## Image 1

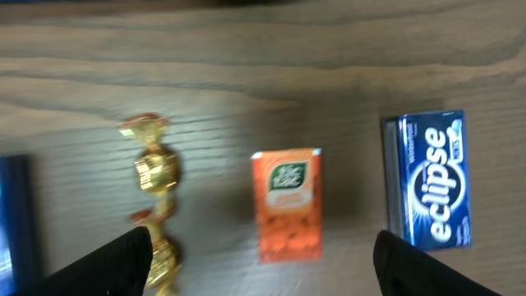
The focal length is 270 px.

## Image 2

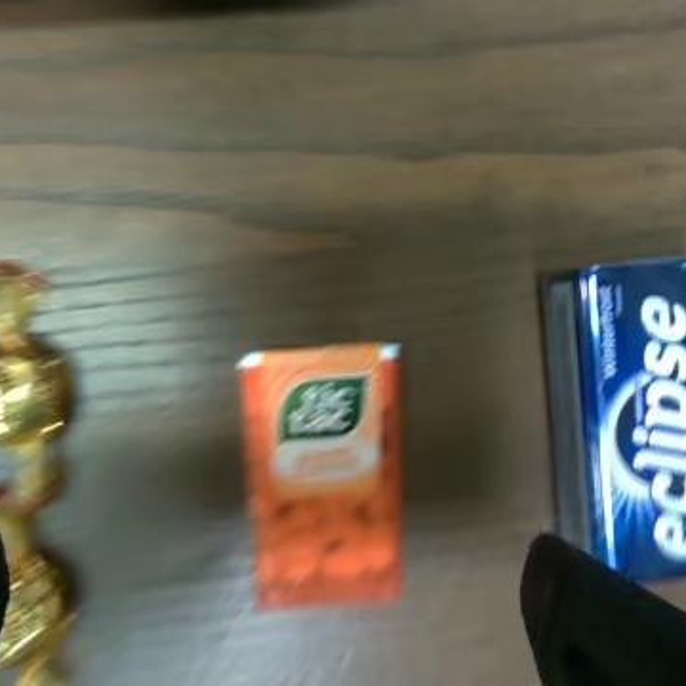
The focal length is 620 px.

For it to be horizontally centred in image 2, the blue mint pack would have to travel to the left.
